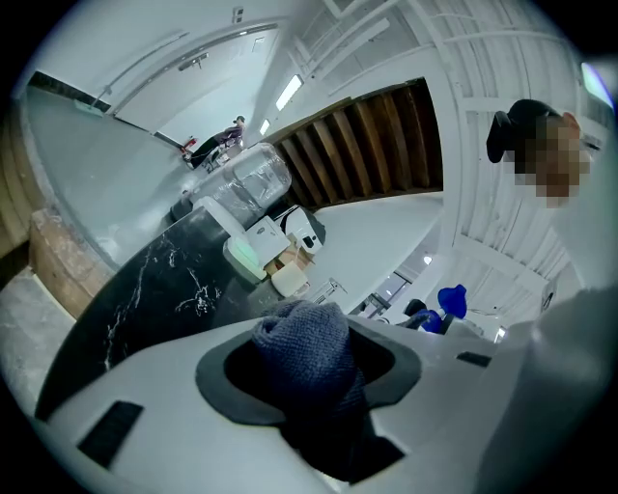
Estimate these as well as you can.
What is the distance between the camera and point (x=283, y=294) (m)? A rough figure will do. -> 0.43
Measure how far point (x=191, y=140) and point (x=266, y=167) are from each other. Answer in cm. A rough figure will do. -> 286
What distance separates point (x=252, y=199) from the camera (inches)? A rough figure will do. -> 48
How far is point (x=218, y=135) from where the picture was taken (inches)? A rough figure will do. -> 88
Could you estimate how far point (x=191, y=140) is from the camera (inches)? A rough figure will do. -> 87
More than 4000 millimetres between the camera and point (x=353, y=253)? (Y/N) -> N.
